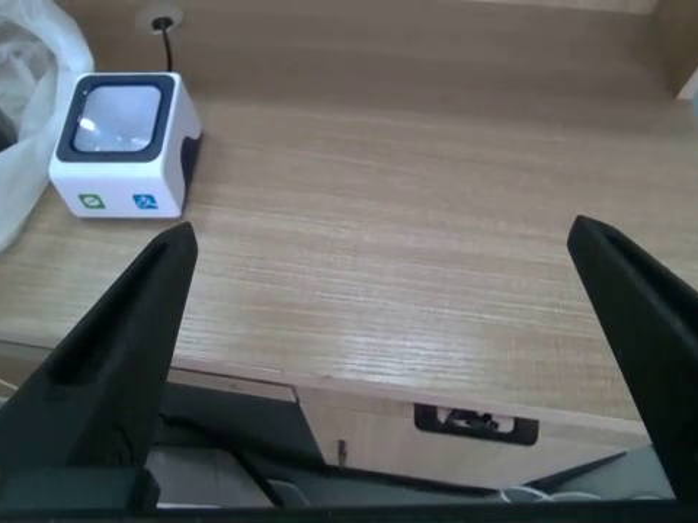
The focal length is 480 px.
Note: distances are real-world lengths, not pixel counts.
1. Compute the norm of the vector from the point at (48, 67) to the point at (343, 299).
Estimated: 39.3 cm.
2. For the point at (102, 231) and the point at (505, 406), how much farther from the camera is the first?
Approximately 6.0 cm.
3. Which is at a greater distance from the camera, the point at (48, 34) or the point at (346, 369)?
The point at (48, 34), by depth.
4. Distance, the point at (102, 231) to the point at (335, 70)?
About 29.2 cm, straight-line.
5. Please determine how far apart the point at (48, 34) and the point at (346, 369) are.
approx 44.2 cm
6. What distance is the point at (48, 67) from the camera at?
Somewhere near 47.5 cm.
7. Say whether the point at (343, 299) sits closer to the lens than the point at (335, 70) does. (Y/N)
Y
